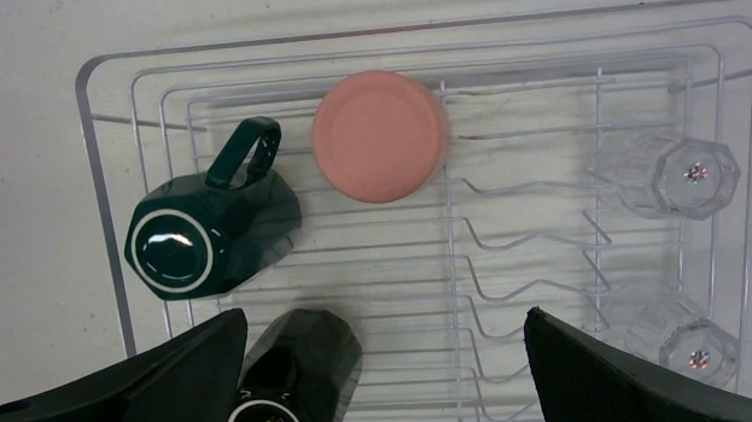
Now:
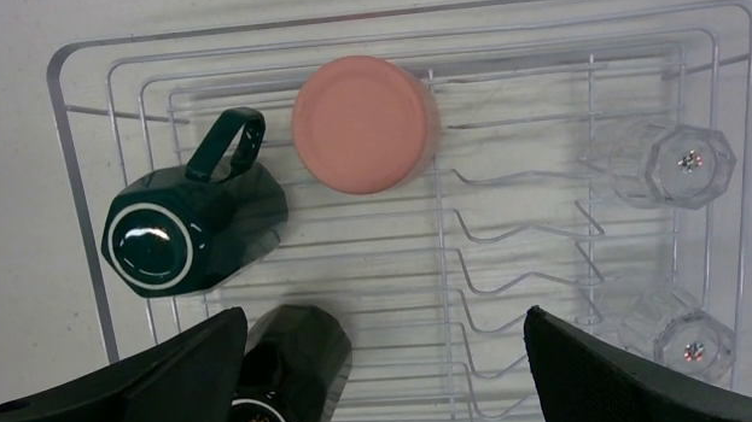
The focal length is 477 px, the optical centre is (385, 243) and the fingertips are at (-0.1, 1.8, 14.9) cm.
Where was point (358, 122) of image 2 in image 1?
[376, 134]
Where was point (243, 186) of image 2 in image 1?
[257, 193]
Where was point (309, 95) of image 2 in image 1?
[329, 107]
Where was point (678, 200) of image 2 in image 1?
[684, 211]
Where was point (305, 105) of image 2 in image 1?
[325, 116]
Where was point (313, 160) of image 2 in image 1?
[330, 169]
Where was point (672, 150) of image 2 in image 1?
[678, 162]
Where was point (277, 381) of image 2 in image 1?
[291, 383]
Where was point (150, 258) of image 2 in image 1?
[171, 262]
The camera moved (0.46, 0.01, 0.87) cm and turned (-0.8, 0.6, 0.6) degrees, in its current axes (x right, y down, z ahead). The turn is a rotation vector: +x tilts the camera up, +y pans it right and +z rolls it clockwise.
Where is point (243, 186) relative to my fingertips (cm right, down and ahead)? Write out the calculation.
Same point in image 1: (257, 193)
Lens distortion: small
Corrected for the turn = (257, 193) rotated by (0.8, -0.6, -0.6) degrees = (251, 187)
Disparity in x = 251 - 243 = 8 px, too small to triangulate
Depth: about 29.3 cm
Right of the camera = (x - centre x) * depth / focal length = (243 - 385) * 29.3 / 477 = -8.7 cm
Down from the camera = (y - centre y) * depth / focal length = (186 - 243) * 29.3 / 477 = -3.5 cm
Offset = (right, down, depth) - fingertips = (-8.7, -3.5, 29.3) - (-0.1, 1.8, 14.9) = (-8.6, -5.3, 14.4) cm
Between the fingers? no
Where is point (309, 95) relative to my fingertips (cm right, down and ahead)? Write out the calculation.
Same point in image 1: (329, 107)
Lens distortion: small
Corrected for the turn = (329, 107) rotated by (0.8, -0.6, -0.6) degrees = (322, 100)
Disparity in x = 322 - 309 = 13 px
Pixels from centre = 322 - 385 = -63 px
Depth = (focal length * move right - pixels from centre * move ahead) / disparity = (477 * 0.46 - (-63) * 0.87) / 13 = (219.42 - (-54.81)) / 13 = 274.23 / 13 = 21.1 cm
Right of the camera = (x - centre x) * depth / focal length = (309 - 385) * 21.1 / 477 = -3.4 cm
Down from the camera = (y - centre y) * depth / focal length = (95 - 243) * 21.1 / 477 = -6.5 cm
Offset = (right, down, depth) - fingertips = (-3.4, -6.5, 21.1) - (-0.1, 1.8, 14.9) = (-3.3, -8.3, 6.2) cm
Between the fingers? no
